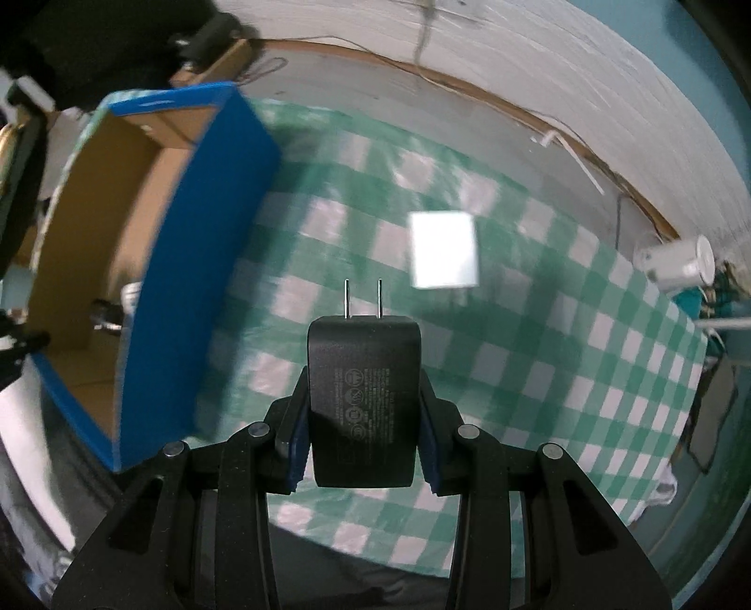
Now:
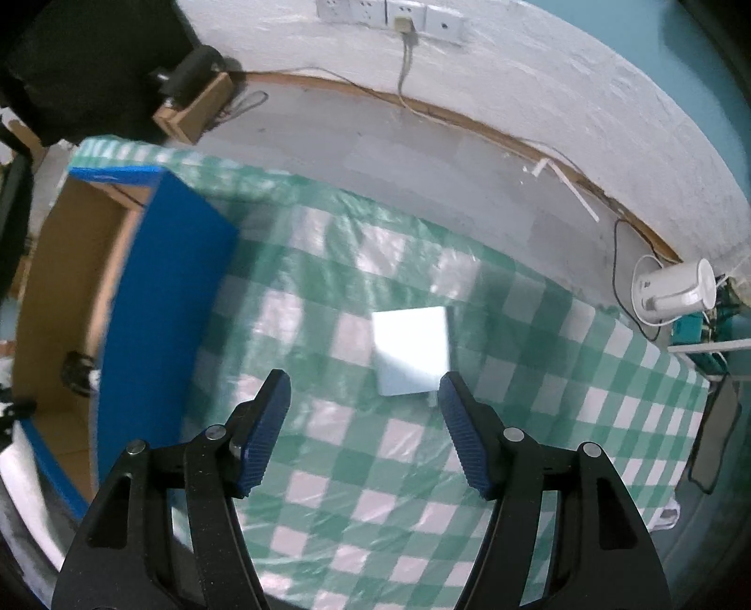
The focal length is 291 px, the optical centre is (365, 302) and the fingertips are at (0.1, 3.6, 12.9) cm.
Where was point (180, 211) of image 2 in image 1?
[238, 130]
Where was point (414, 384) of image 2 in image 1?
[445, 280]
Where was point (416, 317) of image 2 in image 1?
[448, 220]
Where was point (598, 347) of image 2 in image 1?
[603, 274]
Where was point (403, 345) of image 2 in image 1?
[437, 243]
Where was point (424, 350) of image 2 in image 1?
[454, 251]
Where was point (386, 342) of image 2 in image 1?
[423, 240]
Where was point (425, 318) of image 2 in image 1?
[456, 222]
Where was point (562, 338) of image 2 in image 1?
[570, 260]
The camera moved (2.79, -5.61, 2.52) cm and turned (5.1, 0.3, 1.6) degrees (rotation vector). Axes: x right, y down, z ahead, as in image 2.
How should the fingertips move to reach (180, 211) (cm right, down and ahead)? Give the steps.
Same point in image 1: (238, 130)
Lens distortion: too large to triangulate
Depth ≈ 16.4 cm
Right of the camera ≈ -12.7 cm
Down from the camera ≈ -6.2 cm
Offset = (right, down, depth) − fingertips = (-12.7, -6.2, 16.4) − (0.1, 3.6, 12.9) = (-12.8, -9.8, 3.5) cm
Would the fingertips close on that exact spot? no
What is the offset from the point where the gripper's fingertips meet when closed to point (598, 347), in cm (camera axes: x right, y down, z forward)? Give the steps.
Same point in image 1: (603, 274)
Lens distortion: too large to triangulate
Depth ≈ 19.4 cm
Right of the camera ≈ 20.6 cm
Down from the camera ≈ 4.0 cm
Offset = (right, down, depth) − fingertips = (20.6, 4.0, 19.4) − (0.1, 3.6, 12.9) = (20.5, 0.4, 6.5) cm
Would the fingertips close on that exact spot? no
